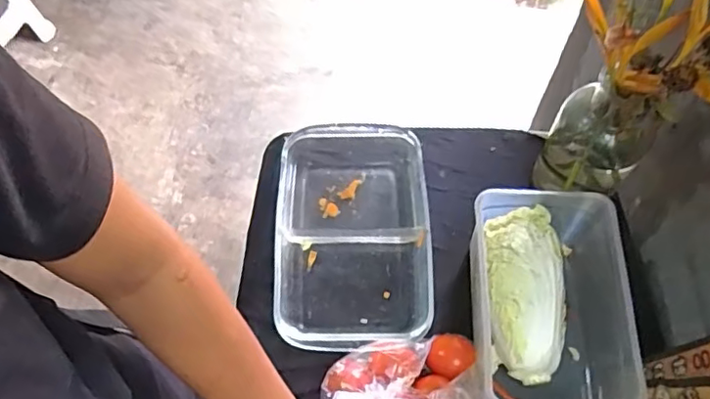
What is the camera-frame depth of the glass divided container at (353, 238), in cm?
70.3
